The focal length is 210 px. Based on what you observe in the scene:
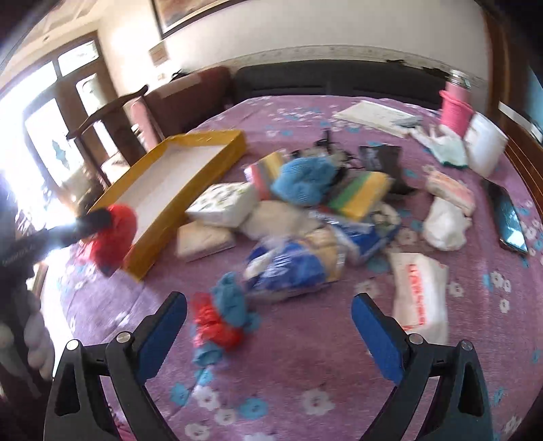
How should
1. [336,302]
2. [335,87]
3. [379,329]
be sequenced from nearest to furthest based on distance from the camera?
[379,329], [336,302], [335,87]

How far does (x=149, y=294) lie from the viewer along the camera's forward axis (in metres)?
0.20

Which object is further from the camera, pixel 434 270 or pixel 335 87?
pixel 335 87

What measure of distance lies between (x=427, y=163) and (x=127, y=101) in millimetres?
1099

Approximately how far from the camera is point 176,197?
0.25m

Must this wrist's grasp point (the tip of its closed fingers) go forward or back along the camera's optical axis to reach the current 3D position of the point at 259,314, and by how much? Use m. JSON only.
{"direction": "forward", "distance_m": 0.043}

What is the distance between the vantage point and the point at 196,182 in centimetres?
27.7

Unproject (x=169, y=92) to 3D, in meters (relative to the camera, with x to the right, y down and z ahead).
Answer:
(-0.700, -1.005, 1.107)

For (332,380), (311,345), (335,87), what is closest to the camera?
(332,380)

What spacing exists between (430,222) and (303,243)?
0.14 m

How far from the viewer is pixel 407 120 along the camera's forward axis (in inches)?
13.52

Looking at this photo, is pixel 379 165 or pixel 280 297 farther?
pixel 379 165

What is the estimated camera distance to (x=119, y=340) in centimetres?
6.1

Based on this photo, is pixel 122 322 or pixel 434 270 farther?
pixel 122 322

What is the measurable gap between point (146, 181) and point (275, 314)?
0.38 m

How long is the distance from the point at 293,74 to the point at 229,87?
0.59 metres

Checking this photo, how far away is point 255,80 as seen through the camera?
52.86 inches

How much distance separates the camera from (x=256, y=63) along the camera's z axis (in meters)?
1.39

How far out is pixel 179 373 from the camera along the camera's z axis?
0.14 meters

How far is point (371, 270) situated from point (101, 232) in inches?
9.86

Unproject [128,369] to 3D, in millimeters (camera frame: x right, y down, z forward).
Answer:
(-47, 46, 47)

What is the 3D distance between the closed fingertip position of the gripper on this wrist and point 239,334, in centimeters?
5.8

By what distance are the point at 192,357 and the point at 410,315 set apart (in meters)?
0.19

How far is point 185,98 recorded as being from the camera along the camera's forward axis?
1.23m

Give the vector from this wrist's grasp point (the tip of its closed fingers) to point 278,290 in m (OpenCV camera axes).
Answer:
(0.007, 0.008, 0.032)

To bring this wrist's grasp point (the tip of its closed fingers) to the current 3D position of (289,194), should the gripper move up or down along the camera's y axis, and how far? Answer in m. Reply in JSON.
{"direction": "up", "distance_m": 0.073}

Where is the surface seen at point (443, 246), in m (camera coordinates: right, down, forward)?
(0.170, 0.012, 0.149)
